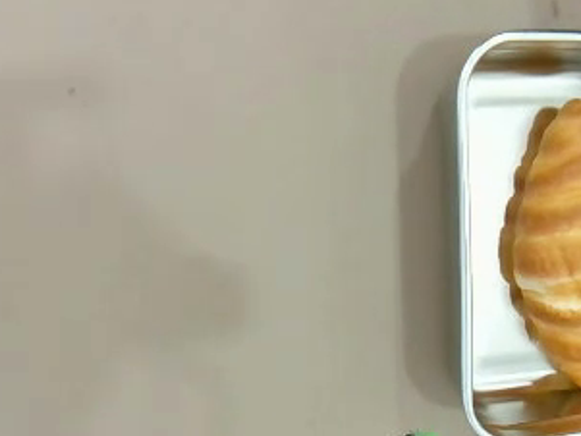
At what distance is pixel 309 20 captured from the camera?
0.332 meters

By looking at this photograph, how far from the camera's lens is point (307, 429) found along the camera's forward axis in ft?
1.157

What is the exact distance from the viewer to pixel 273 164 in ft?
1.109

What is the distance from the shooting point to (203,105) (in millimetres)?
333

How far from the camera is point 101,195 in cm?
33.3

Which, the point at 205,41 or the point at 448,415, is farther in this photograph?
the point at 448,415

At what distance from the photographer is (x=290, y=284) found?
34.4 cm

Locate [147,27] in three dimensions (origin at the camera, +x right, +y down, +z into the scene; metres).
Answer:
(-0.068, -0.093, 0.327)

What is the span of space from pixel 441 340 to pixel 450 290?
0.087ft

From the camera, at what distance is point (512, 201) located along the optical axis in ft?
1.124

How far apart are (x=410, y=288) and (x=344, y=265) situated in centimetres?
3.6

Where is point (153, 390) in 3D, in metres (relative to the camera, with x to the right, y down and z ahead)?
(-0.069, 0.088, 0.344)

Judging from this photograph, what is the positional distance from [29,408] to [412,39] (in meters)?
0.271

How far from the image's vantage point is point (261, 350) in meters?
0.347

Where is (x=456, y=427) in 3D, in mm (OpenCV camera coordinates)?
(91, 111, 359)

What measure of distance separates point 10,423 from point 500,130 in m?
0.297

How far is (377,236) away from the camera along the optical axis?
1.133 feet

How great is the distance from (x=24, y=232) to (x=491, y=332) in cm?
24.4

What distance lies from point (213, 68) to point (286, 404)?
17.2 centimetres
